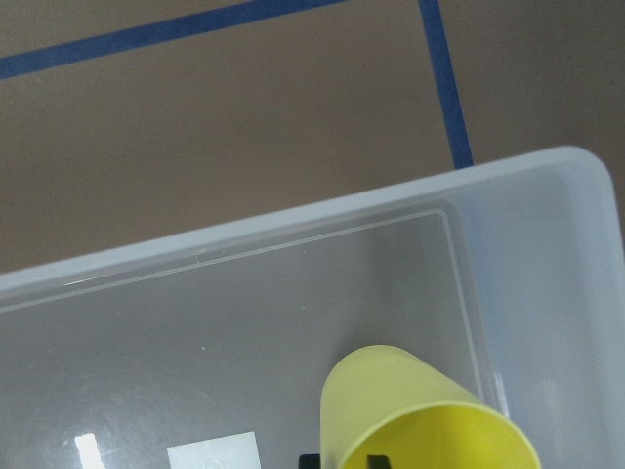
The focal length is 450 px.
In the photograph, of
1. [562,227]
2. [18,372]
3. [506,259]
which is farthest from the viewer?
[18,372]

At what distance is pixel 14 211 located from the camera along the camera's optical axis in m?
0.22

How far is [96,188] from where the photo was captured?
0.22 m

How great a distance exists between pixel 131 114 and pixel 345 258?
0.13 m

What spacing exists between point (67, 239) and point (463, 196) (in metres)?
0.19

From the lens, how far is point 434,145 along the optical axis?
0.23m

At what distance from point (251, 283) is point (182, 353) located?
4.9 cm

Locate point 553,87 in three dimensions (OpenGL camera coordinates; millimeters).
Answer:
(123, 76, -231)

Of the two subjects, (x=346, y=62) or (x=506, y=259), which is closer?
(x=506, y=259)

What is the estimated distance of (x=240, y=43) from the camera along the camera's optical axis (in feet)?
0.73

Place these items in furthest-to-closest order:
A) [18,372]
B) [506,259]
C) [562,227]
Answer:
[18,372] > [506,259] > [562,227]

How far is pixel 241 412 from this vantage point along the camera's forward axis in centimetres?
23.0

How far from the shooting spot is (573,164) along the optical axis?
0.13 metres

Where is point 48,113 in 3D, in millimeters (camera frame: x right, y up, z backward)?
(-128, 60, -219)

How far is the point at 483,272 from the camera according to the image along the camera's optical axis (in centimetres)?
21.6

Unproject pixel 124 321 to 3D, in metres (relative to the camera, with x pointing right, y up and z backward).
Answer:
(-0.093, -0.042, -0.225)

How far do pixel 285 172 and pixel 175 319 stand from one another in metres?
0.09

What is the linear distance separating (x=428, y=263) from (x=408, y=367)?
2.39 inches

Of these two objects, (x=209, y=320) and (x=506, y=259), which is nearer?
(x=506, y=259)

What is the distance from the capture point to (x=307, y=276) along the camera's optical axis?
228 mm

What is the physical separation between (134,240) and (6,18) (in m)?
0.12

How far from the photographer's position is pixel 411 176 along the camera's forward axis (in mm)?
230
